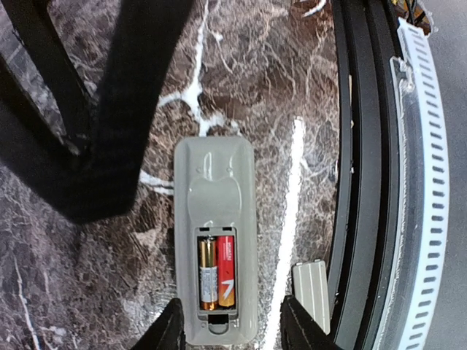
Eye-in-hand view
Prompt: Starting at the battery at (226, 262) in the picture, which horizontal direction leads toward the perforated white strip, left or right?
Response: right

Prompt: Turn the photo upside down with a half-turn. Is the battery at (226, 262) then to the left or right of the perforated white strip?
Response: right

